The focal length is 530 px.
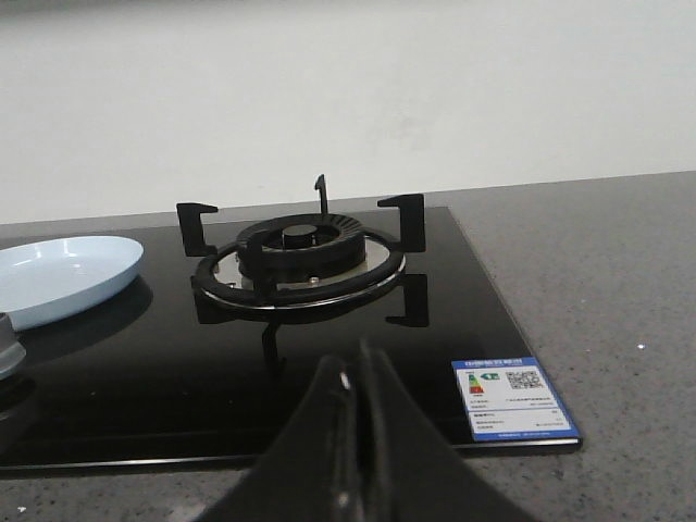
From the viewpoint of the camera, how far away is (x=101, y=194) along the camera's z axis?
29.26 inches

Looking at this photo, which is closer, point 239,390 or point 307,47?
point 239,390

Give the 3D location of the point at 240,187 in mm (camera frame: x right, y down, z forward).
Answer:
(-143, -84, 737)

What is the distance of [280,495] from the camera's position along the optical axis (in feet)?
0.217

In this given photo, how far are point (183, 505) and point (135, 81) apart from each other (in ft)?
1.953

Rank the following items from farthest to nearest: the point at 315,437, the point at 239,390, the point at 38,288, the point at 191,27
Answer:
the point at 191,27, the point at 38,288, the point at 239,390, the point at 315,437

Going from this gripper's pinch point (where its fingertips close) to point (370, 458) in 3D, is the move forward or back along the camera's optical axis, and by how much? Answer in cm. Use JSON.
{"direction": "back", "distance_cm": 3.2}

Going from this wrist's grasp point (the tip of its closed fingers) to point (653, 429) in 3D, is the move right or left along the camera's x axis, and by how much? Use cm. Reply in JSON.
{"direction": "right", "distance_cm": 13.8}

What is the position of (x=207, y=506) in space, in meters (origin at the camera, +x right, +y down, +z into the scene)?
(-0.058, 0.108, 0.227)

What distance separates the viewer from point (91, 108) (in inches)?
27.64

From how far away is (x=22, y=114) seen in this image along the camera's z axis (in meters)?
0.707

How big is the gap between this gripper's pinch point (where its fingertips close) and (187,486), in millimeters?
159

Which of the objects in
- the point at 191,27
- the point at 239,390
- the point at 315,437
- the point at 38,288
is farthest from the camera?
the point at 191,27

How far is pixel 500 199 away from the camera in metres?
0.646

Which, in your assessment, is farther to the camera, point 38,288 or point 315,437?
point 38,288

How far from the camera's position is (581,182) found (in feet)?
2.275

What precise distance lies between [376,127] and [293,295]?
381 millimetres

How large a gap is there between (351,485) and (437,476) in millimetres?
27

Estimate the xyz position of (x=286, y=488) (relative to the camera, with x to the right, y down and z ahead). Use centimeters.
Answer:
(-0.7, 3.0, 6.8)

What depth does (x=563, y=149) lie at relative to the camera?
0.710m

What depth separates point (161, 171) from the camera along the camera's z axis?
730 mm

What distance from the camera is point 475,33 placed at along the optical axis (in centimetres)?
66.0

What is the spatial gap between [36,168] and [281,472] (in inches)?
31.04

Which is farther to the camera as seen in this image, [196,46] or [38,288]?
[196,46]

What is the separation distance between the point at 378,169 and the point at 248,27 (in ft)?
0.789

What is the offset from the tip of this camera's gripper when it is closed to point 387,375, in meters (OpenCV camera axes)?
(0.005, -0.008, -0.017)

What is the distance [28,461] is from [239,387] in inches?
4.09
